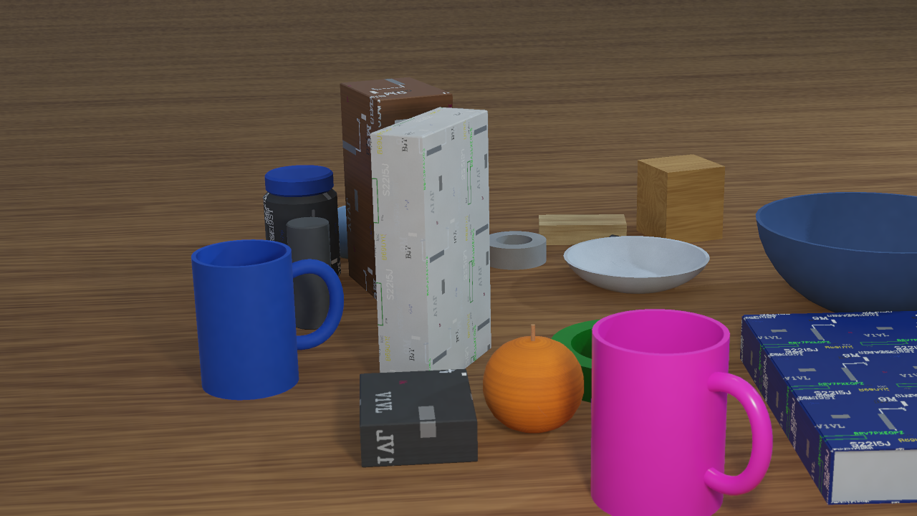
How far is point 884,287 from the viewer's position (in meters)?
0.935

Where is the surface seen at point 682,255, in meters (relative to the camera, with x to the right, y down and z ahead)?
(0.190, -0.002, 1.103)

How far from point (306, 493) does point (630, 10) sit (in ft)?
8.287

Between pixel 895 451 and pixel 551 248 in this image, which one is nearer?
pixel 895 451

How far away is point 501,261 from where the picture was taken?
1.127 metres

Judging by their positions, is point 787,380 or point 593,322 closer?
point 787,380

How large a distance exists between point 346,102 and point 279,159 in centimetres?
53.3

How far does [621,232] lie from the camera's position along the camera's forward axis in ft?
3.904

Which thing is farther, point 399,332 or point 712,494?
point 399,332

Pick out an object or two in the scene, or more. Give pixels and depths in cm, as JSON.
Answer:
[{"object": "mug", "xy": [668, 416], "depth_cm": 66.7}, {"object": "box", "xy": [432, 240], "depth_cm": 83.6}]

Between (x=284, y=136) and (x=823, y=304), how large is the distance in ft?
2.974

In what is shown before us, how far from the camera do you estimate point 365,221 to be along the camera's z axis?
105.3 centimetres

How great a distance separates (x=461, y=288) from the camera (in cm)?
88.5

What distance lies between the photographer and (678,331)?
0.724m

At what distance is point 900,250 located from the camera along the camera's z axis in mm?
1069

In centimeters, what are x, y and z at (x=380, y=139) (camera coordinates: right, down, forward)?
(-4.9, -7.5, 82.1)

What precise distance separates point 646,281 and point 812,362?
0.223 m

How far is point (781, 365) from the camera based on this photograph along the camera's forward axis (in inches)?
32.00
